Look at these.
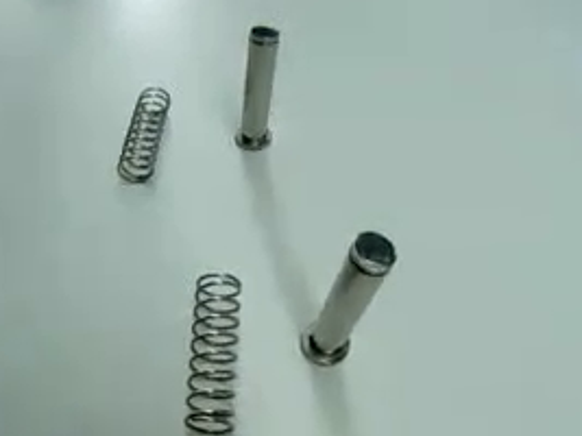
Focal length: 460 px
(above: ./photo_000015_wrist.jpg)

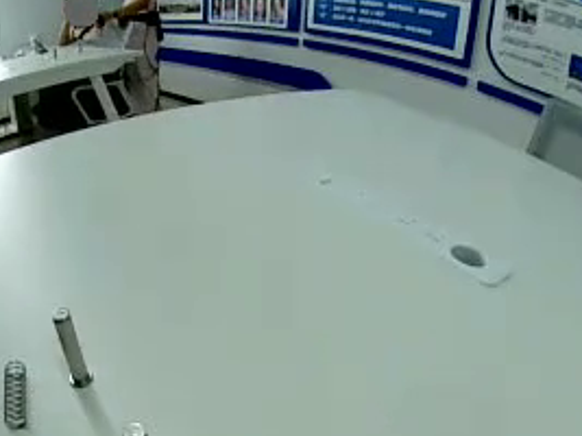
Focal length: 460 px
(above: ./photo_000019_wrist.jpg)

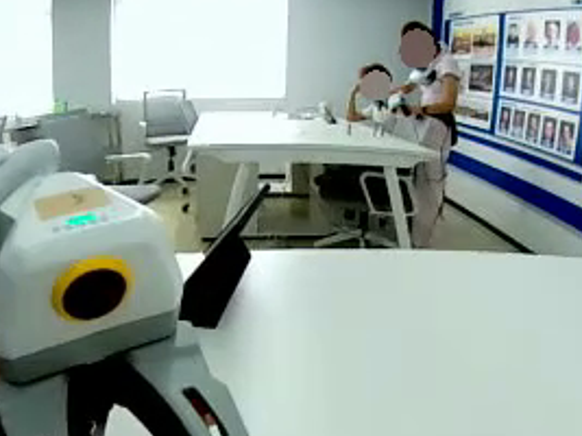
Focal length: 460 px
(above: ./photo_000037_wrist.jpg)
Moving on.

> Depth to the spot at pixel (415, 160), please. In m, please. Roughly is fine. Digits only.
2.20
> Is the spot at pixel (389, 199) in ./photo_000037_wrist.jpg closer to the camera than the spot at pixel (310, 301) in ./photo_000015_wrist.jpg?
No.
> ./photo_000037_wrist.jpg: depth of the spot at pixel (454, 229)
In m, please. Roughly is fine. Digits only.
3.68
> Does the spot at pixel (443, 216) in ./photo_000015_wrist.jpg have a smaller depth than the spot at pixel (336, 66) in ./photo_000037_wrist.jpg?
Yes.
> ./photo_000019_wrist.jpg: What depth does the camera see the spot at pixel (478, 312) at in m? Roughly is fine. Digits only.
0.38
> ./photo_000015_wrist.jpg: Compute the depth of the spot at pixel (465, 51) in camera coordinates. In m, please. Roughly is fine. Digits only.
0.32
